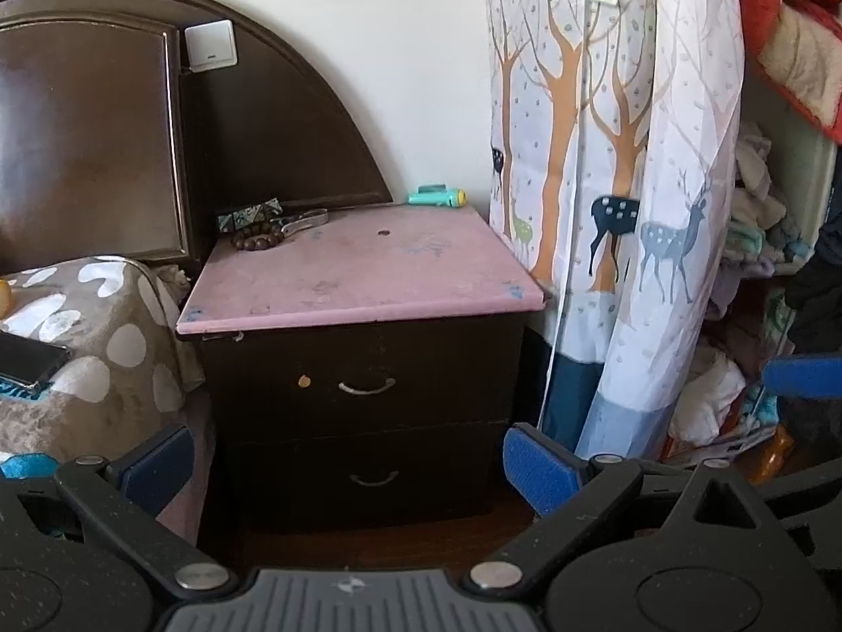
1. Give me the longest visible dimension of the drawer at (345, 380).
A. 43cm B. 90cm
A.
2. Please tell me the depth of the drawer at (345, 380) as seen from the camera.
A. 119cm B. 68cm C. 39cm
B.
